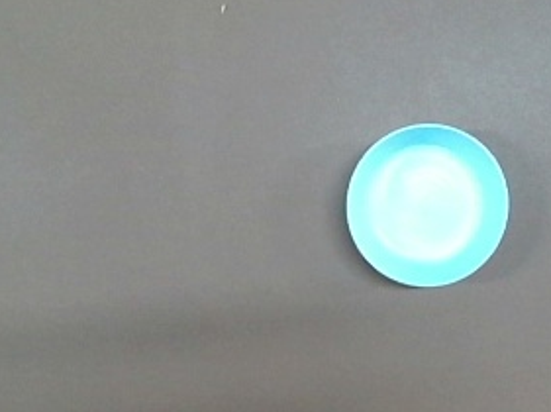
The width across the blue bowl works out to 4.8 in.
